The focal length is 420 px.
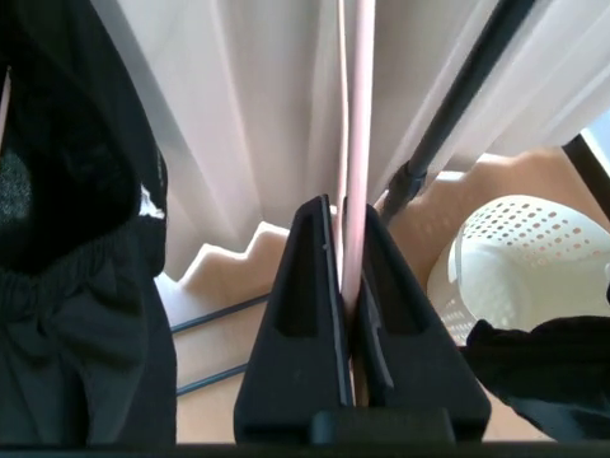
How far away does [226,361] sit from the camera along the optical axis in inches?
45.82

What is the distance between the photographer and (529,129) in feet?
3.982

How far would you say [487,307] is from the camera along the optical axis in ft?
4.018

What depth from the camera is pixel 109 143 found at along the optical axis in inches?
10.81

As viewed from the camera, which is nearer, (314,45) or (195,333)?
(314,45)

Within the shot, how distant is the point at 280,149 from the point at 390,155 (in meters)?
0.289

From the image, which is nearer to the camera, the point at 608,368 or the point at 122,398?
the point at 122,398

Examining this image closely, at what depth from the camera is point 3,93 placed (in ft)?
0.861

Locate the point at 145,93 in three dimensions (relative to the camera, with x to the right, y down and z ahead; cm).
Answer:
(-19.1, -16.2, 49.3)

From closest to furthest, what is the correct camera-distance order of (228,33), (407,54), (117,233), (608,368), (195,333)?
(117,233), (608,368), (228,33), (407,54), (195,333)

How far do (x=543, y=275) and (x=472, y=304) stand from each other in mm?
218

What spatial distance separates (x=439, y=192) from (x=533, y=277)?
38.5 centimetres

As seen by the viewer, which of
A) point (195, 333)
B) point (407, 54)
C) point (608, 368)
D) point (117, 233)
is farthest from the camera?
point (195, 333)

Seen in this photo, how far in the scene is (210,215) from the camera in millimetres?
917

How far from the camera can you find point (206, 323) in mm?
1198

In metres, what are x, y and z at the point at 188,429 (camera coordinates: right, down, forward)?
(-0.311, 0.534, 1.100)

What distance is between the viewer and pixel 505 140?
1247 mm

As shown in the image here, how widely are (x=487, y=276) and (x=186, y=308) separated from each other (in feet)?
2.972

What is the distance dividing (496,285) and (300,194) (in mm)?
682

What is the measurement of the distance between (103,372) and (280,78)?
47.7cm

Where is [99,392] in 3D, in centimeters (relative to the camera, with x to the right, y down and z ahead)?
(-12.2, 9.7, 24.4)

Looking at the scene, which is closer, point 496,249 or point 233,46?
point 233,46

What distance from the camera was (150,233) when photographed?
436 mm
